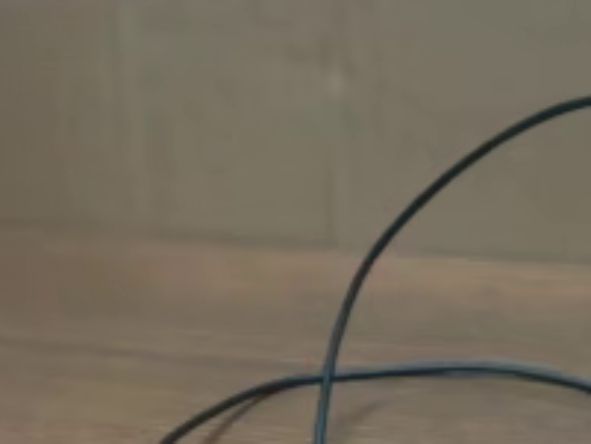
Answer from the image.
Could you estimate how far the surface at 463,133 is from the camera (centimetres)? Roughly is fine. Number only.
61
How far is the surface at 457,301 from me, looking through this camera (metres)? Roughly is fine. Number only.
0.57
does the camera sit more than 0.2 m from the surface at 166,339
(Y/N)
Y.
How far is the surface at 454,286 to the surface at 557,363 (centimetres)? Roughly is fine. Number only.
11
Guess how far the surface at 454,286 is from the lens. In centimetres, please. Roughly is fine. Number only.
59
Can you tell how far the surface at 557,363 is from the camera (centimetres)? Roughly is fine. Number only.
50
